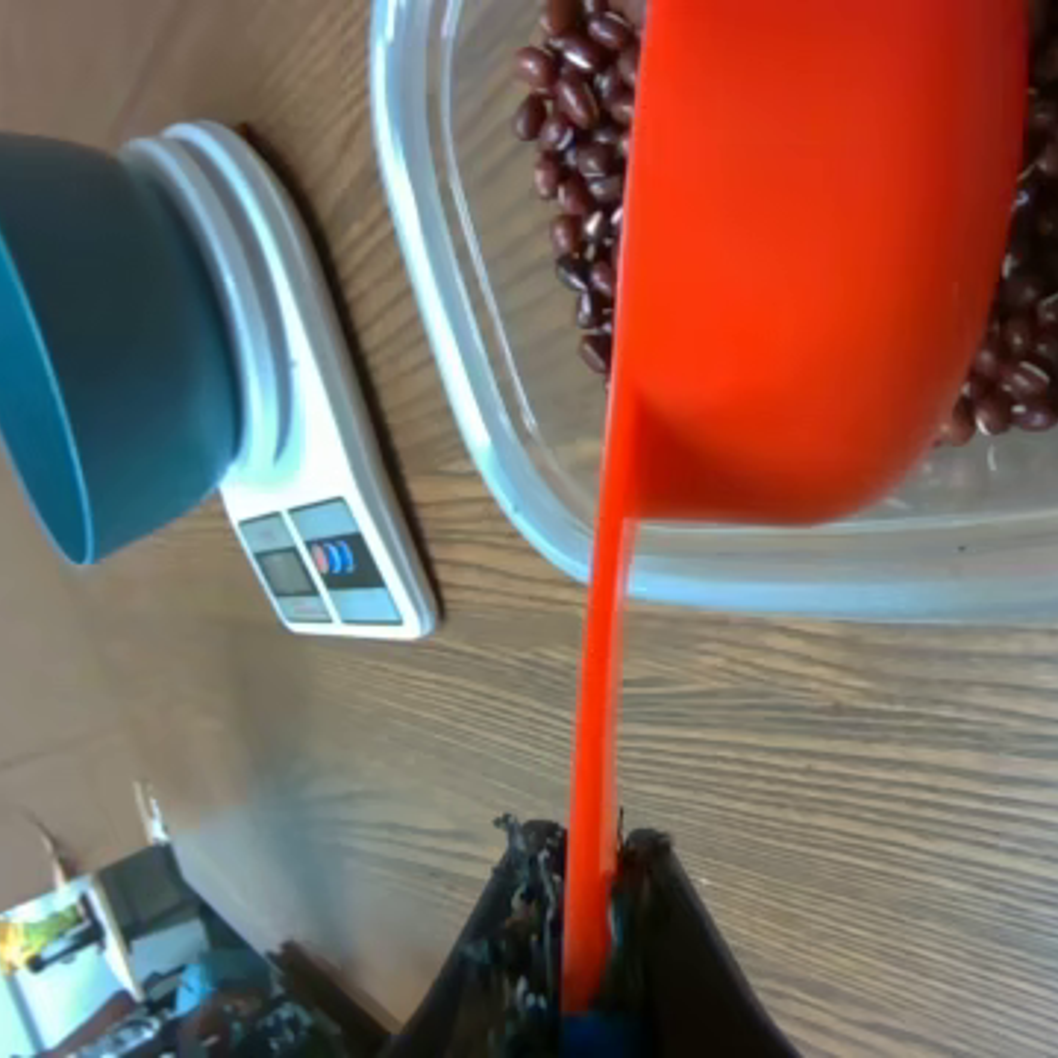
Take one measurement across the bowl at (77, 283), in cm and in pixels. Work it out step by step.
Actual span ≈ 14.0 cm
Edges: (24, 135), (164, 526)
Span in the image = sqrt((164 - 24)^2 + (526 - 135)^2) = 415 px
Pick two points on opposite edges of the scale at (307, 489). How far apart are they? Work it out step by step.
Actual span ≈ 21.5 cm
Edges: (181, 123), (358, 637)
Span in the image = sqrt((358 - 181)^2 + (637 - 123)^2) = 544 px
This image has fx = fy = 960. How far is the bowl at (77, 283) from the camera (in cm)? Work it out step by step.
Distance = focal length * actual span / span in the image = 960 * 14.0 / 415 = 32.4 cm
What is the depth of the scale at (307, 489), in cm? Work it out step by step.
Distance = focal length * actual span / span in the image = 960 * 21.5 / 544 = 37.9 cm
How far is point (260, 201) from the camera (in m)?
0.342
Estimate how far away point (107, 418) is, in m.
0.311
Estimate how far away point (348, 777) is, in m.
0.530
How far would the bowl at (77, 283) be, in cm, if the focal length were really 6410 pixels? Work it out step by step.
Distance = focal length * actual span / span in the image = 6410 * 14.0 / 415 = 216.2 cm
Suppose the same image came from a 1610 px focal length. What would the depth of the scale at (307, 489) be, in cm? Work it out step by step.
Distance = focal length * actual span / span in the image = 1610 * 21.5 / 544 = 63.6 cm
